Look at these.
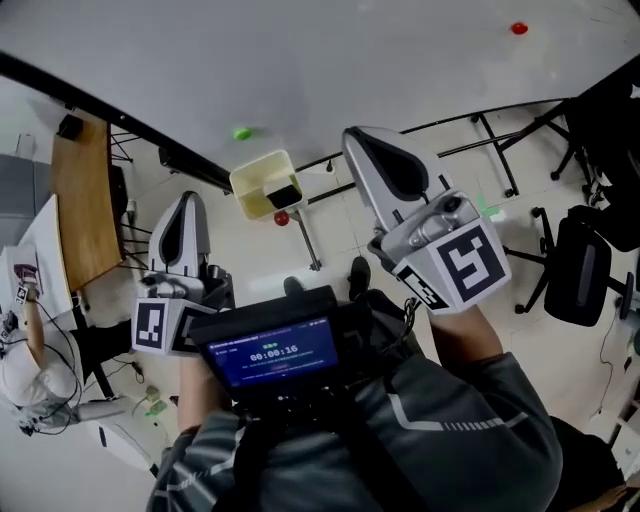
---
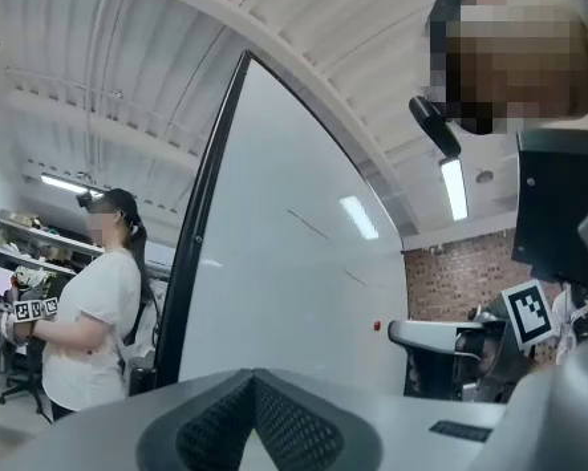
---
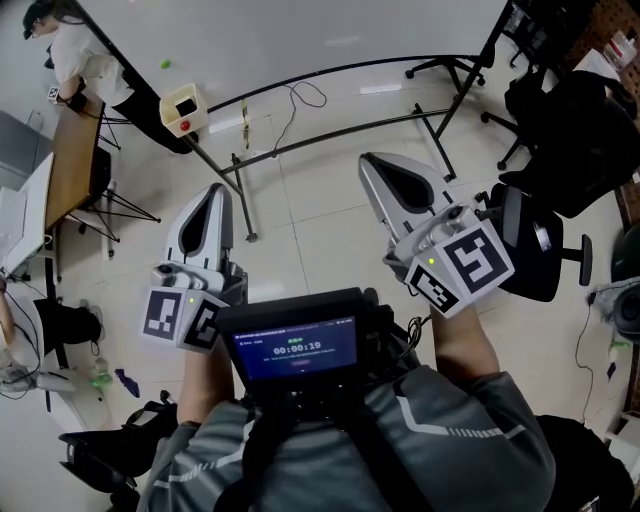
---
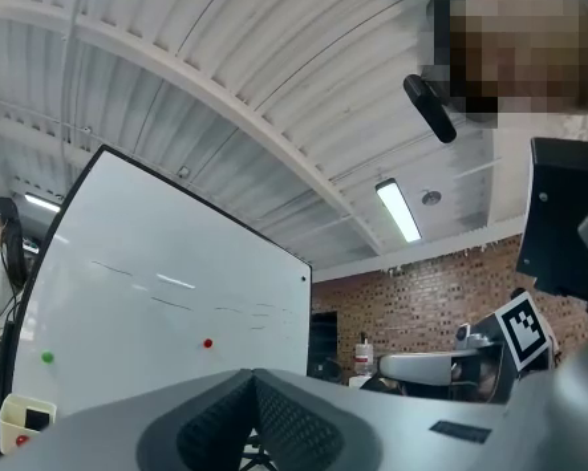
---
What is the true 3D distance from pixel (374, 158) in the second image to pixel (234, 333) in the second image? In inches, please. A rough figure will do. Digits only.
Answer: 101
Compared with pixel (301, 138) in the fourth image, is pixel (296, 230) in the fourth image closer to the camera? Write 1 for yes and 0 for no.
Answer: 0
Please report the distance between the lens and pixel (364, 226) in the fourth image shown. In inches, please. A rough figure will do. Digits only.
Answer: 132
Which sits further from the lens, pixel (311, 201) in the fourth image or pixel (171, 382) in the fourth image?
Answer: pixel (311, 201) in the fourth image
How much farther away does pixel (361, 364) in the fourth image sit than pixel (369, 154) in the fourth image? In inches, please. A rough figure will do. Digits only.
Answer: 23
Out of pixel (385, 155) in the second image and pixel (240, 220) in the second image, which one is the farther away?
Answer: pixel (385, 155) in the second image
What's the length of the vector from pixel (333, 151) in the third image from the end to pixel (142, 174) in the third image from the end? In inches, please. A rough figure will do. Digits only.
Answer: 133
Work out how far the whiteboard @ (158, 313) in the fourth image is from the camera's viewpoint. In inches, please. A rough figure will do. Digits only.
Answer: 22
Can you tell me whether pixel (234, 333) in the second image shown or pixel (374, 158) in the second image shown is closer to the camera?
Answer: pixel (234, 333) in the second image shown
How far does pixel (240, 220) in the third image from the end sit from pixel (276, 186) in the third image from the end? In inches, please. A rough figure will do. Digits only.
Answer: 5
